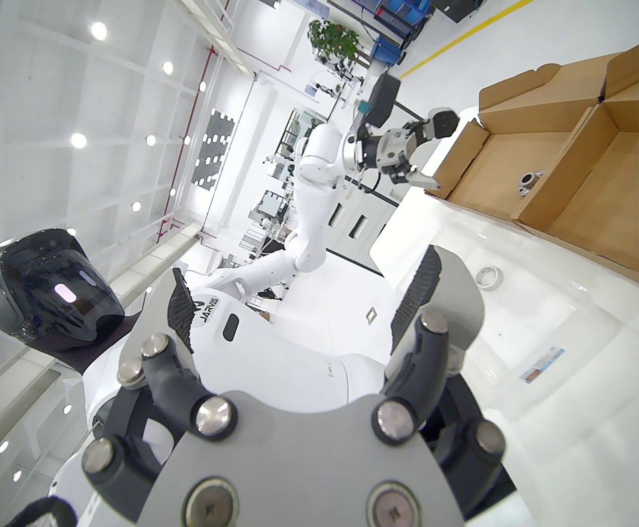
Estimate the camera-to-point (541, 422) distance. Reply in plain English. From where the picture was taken, point (541, 422) is about 0.284 metres away.
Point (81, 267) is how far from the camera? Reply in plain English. In camera coordinates, point (81, 267) has a depth of 0.429 metres.
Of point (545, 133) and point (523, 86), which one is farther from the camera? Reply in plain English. In this photo, of point (523, 86) and point (545, 133), the more distant one is point (523, 86).
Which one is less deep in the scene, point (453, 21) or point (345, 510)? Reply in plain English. Looking at point (453, 21) and point (345, 510), what sits nearer the lens is point (345, 510).
